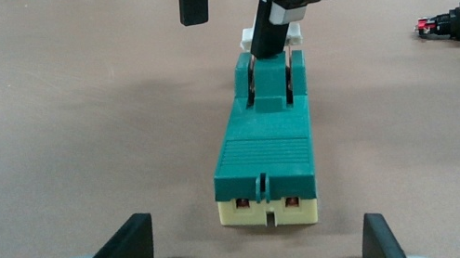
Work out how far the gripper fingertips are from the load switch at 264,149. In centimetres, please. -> Roughly 3.9 cm
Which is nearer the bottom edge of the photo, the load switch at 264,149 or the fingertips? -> The fingertips
